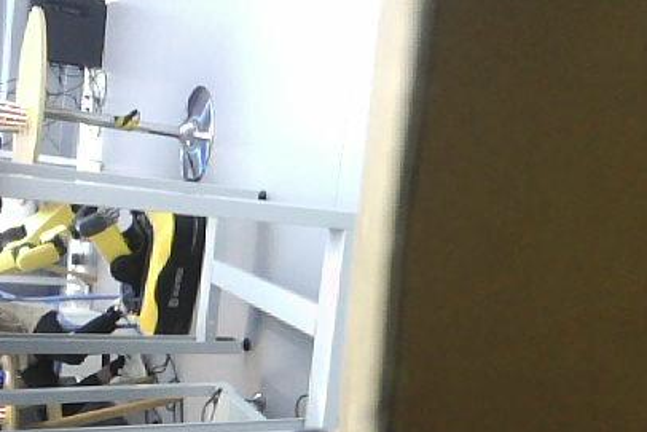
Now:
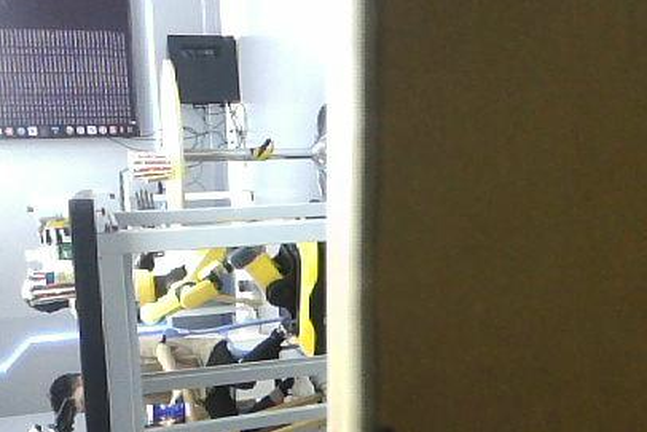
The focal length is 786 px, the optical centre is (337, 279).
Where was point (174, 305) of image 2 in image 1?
[9, 265]
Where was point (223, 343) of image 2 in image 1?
[53, 314]
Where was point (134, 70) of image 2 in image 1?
out of view
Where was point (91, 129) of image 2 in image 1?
out of view
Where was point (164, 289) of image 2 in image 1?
out of view
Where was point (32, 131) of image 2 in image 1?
out of view
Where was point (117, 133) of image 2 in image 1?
out of view
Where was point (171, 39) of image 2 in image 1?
out of view
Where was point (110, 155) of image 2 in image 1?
out of view
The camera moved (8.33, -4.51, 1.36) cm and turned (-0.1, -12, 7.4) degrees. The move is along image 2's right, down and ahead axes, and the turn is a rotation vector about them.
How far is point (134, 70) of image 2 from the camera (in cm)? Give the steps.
In image 1: out of view, so can't triangulate
Depth by eye ≈ 594.2 cm
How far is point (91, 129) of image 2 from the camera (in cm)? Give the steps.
In image 1: out of view, so can't triangulate
Depth by eye ≈ 592.0 cm
